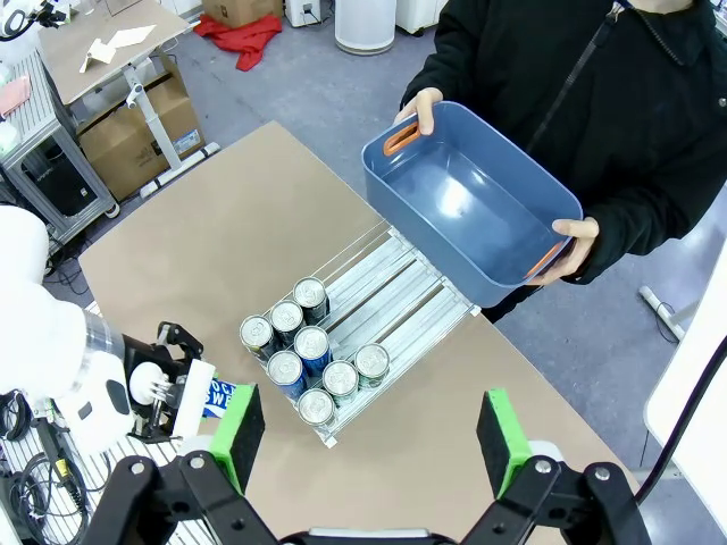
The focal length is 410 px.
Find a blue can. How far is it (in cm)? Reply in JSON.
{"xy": [311, 345], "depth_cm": 58.7}
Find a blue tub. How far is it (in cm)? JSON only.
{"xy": [460, 190], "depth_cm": 63.8}
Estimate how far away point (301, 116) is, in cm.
211.9
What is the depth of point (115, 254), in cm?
80.4
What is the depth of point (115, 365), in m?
0.304
